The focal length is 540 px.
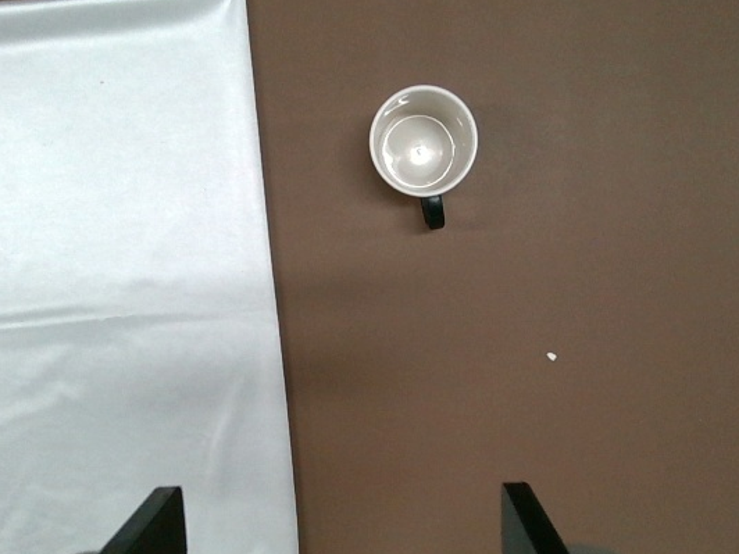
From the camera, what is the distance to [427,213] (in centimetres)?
54.7

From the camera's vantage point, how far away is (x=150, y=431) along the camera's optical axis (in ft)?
1.990

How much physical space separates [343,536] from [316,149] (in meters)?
0.437

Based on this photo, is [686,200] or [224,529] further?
[224,529]

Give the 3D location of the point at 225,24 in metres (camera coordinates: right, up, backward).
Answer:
(-0.144, 0.254, -0.549)

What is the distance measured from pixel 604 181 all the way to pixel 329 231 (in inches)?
11.35

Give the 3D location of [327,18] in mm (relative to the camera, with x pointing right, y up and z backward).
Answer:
(-42, 258, -545)

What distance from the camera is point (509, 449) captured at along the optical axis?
0.587 meters

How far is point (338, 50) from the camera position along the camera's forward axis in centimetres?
54.8

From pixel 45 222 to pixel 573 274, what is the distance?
22.31 inches

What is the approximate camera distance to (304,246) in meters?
0.574

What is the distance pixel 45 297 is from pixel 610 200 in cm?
61.5

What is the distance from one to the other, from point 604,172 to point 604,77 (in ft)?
0.309

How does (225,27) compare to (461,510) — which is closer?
(225,27)

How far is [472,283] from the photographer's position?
569 millimetres

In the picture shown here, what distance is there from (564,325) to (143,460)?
0.496 m

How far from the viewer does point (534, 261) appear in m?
0.562

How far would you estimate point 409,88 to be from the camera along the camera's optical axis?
510 mm

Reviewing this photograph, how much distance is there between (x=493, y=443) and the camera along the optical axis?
1.928 feet

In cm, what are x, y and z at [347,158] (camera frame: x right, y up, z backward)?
(-2.2, 12.2, -56.1)
